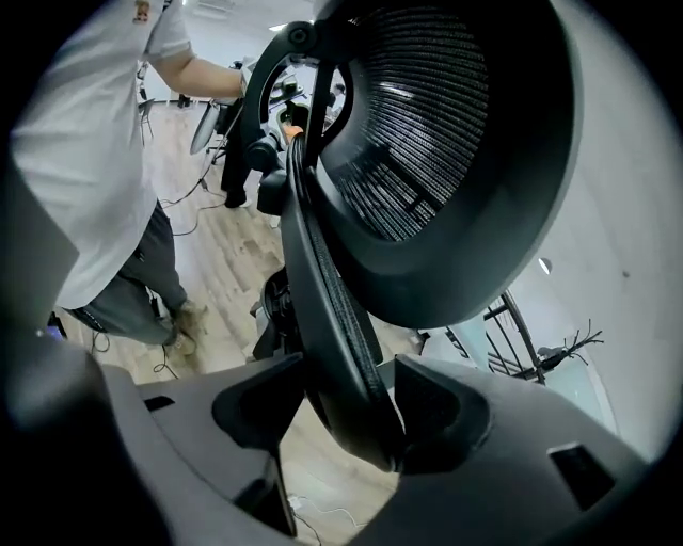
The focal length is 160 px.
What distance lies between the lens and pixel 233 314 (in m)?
1.036

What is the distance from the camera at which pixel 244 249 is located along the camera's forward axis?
1367 mm

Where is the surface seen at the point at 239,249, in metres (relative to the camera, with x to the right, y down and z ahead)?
(-0.946, -0.230, 1.340)

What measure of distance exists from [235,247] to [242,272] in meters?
0.277

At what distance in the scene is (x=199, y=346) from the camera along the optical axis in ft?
2.626

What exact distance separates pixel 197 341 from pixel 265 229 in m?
1.233

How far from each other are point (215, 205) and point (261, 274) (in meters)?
1.028

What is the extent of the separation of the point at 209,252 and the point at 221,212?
1.798 feet

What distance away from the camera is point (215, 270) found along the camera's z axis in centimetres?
111.9

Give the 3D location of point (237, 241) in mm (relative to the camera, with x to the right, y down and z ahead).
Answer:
(-992, -308, 1364)

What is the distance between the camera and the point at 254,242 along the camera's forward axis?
4.786 ft

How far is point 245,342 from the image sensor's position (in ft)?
3.213

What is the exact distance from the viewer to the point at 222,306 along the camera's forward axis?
1.019m

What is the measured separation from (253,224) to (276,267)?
23.24 inches

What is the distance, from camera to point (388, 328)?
1704mm

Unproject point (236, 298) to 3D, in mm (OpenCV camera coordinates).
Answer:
(-812, 187, 1108)

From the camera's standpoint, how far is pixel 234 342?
3.081ft
